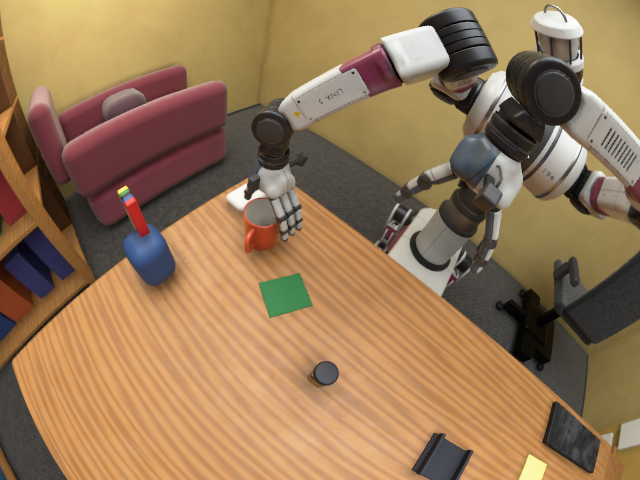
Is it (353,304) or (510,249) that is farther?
(510,249)

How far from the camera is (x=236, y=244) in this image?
607 millimetres

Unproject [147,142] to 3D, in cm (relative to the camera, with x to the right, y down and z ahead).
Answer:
(-96.5, -54.5, 114.8)

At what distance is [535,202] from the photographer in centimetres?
139.0

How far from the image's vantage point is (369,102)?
1.838m

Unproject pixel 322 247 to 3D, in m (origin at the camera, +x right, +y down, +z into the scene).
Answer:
(0.006, 0.019, 0.656)

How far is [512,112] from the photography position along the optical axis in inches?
7.28

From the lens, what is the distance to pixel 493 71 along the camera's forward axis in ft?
3.674

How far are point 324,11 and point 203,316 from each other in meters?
2.265

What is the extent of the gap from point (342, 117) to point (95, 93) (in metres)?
2.016

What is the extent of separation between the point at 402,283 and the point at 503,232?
164.0 centimetres

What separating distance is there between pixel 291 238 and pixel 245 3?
2.271 meters

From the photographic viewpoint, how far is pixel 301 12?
5.279 feet

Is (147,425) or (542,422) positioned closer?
(147,425)

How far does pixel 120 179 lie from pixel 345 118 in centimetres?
180.2

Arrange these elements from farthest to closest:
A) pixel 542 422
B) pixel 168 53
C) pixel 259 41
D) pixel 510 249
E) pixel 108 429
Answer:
pixel 259 41 > pixel 510 249 > pixel 168 53 > pixel 542 422 > pixel 108 429

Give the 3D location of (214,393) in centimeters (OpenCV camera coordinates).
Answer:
(-20.0, 29.1, 40.1)

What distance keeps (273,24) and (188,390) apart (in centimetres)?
274.9

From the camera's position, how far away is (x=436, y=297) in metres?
0.635

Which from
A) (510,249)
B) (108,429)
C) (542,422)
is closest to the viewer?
(108,429)

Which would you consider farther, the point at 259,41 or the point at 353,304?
the point at 259,41

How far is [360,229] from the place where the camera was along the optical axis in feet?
5.687

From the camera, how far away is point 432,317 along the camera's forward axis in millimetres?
596
